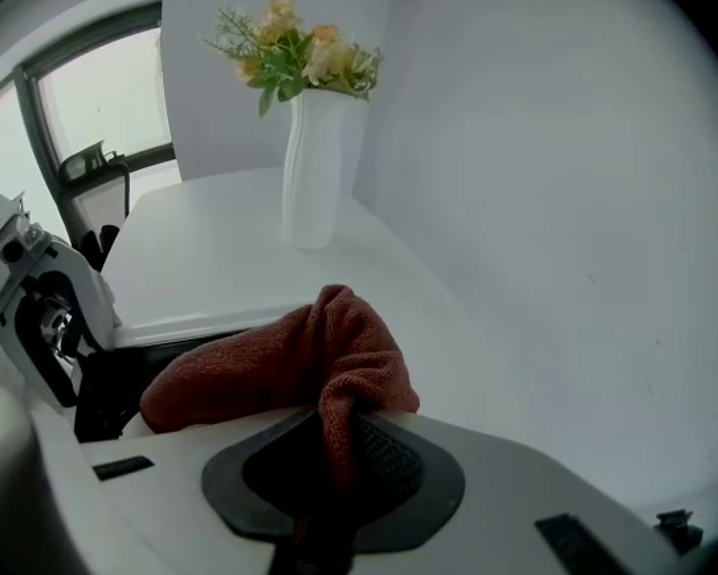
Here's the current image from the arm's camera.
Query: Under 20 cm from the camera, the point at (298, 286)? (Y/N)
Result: N
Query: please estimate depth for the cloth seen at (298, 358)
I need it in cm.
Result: It's 10.7 cm away.
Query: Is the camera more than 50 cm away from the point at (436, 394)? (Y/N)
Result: N
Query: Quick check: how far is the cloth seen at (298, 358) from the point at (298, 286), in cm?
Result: 18.7 cm
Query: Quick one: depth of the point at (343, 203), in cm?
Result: It's roughly 51.0 cm from the lens.
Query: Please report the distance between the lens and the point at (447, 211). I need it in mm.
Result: The camera is 769 mm from the point at (447, 211).
